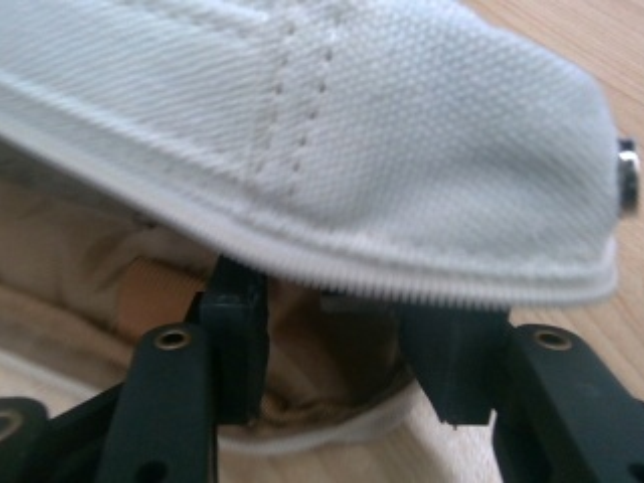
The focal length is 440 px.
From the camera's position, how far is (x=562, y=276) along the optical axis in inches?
2.62

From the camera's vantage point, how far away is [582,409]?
0.187 ft

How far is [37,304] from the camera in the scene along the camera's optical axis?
0.11 meters

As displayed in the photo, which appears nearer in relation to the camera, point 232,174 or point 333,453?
point 232,174

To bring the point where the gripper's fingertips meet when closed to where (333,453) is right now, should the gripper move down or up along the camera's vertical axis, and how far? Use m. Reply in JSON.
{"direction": "down", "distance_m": 0.045}

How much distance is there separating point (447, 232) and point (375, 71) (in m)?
0.03

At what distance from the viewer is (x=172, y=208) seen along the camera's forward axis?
2.55 inches

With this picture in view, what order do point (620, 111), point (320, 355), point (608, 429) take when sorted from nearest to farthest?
point (608, 429) → point (320, 355) → point (620, 111)

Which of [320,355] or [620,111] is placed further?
[620,111]

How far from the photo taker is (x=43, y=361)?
0.10m

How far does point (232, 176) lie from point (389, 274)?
0.03 metres

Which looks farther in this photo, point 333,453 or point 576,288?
point 333,453

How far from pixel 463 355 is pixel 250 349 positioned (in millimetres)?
36

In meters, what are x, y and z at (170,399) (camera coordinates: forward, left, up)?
(0.057, 0.020, -0.021)

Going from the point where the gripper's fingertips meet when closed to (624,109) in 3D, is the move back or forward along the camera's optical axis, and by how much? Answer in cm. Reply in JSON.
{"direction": "forward", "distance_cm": 4.6}

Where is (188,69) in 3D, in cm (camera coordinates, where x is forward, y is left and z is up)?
(6.2, 1.9, 2.5)

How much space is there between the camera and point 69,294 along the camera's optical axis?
0.11 metres

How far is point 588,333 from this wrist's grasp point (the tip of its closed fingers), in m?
0.07

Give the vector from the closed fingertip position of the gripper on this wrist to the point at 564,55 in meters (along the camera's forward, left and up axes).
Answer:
(0.059, -0.091, 0.078)

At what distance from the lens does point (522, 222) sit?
2.51 inches

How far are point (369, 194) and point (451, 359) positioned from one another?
0.03m

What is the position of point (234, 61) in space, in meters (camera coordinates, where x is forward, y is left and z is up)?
(0.060, 0.012, 0.025)

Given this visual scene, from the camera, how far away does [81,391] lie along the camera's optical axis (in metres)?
0.09

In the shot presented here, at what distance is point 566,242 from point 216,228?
0.168ft

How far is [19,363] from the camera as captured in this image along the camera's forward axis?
0.334 ft

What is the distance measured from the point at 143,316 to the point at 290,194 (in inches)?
2.15

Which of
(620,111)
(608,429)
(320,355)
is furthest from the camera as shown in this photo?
(620,111)
